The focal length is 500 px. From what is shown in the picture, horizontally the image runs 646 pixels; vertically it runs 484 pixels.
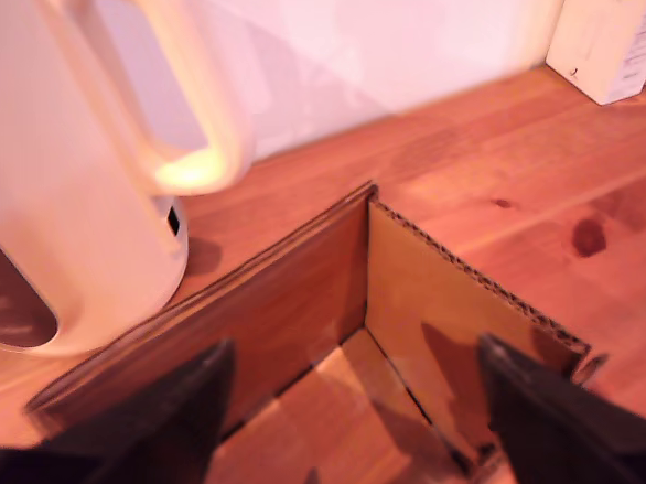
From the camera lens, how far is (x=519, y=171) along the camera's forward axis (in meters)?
0.463

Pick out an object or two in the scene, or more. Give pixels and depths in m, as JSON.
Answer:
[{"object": "white kettle", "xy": [79, 170], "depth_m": 0.271}]

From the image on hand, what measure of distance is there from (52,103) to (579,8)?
0.488m

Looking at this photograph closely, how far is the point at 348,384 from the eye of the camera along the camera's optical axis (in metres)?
0.316

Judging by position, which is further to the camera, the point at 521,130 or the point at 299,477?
the point at 521,130

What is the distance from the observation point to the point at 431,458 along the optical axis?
0.942ft

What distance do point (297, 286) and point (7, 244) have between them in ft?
0.497

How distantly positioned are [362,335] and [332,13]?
26.8 centimetres

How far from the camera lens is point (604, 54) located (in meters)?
0.487

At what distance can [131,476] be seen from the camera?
0.081 m

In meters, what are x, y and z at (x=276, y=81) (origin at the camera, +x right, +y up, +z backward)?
(-0.041, 0.143, -0.443)

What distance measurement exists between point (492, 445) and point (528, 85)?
430 millimetres

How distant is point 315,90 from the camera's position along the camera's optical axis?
1.537 ft

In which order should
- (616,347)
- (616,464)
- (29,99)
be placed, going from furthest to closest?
(616,347) > (29,99) > (616,464)

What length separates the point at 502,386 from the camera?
4.31 inches

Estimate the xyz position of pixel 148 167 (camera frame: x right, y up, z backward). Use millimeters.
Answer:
(-104, 45, -300)

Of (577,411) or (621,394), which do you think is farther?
(621,394)

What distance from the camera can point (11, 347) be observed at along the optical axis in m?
0.322
